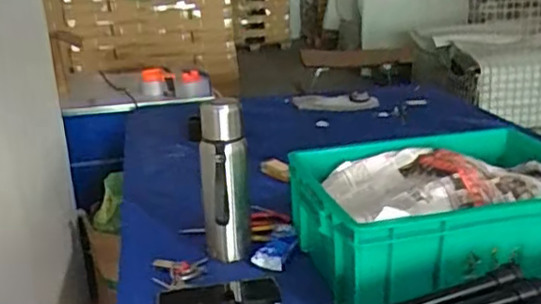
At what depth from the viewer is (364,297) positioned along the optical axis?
0.735 metres

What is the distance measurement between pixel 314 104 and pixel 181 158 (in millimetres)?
480

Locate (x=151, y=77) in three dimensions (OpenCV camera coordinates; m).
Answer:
(-0.372, -0.233, 1.915)

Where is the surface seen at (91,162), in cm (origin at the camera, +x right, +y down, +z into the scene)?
(-54.2, 3.2, 185.0)

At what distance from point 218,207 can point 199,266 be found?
9.3 cm

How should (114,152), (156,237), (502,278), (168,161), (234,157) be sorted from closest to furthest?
1. (502,278)
2. (234,157)
3. (156,237)
4. (168,161)
5. (114,152)

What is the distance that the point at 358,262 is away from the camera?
71.1 centimetres

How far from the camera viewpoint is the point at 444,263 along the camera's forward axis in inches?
28.94

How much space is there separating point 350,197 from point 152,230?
0.359m

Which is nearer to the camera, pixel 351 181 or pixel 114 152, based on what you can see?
pixel 351 181

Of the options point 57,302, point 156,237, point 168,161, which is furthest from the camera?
point 57,302

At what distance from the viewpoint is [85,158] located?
6.030 feet

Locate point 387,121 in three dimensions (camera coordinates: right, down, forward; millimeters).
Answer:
(320, -82, 1662)

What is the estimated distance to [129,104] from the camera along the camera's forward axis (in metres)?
1.854

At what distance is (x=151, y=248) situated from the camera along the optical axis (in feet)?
3.141

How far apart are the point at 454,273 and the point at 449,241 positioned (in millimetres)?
48

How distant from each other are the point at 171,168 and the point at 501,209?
766mm

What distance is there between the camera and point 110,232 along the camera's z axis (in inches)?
56.52

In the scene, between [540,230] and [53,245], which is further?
[53,245]

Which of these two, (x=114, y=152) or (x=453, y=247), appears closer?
(x=453, y=247)

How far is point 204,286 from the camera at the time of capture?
33.41 inches

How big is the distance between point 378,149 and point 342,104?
0.714m

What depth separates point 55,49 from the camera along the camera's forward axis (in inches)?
75.07
